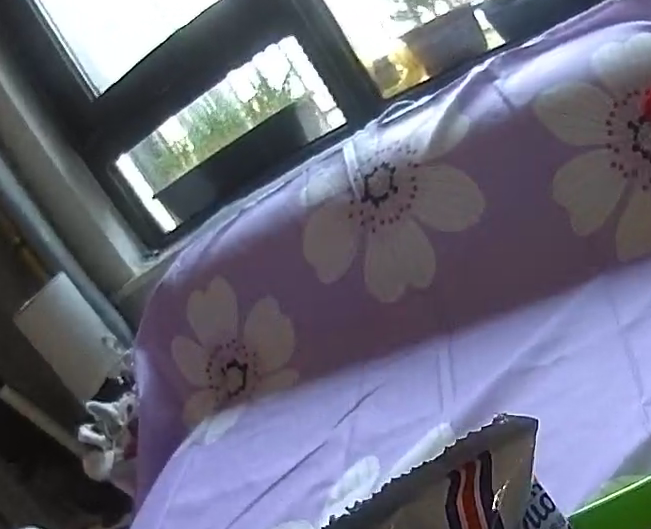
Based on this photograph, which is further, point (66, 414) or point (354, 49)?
point (66, 414)

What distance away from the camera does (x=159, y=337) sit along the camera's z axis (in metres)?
0.86

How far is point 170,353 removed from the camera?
850mm

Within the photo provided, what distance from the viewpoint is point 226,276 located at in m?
0.79

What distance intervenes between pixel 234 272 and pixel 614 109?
48.6 cm

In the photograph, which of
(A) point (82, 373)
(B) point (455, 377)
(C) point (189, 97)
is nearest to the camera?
(B) point (455, 377)

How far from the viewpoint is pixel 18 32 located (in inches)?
53.98

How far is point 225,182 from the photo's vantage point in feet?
4.97

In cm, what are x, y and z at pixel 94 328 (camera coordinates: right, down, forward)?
(-51.0, 12.0, 128.7)

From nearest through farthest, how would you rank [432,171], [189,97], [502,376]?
1. [502,376]
2. [432,171]
3. [189,97]

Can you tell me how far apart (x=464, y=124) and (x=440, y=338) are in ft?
0.76

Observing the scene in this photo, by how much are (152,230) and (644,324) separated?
1329 mm

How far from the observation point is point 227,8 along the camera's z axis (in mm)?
1248

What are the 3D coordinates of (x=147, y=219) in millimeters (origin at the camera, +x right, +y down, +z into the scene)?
(-459, -127, 1549)

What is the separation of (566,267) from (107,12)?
1281 mm

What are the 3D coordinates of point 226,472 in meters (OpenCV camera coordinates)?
(-0.109, 0.213, 0.619)

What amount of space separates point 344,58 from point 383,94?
0.12 m

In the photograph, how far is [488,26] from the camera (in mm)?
1266

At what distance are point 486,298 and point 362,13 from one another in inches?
35.98

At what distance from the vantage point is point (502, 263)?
618 mm

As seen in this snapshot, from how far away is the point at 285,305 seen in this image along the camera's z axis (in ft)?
2.46

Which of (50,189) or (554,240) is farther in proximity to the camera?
(50,189)

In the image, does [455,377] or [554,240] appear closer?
[455,377]
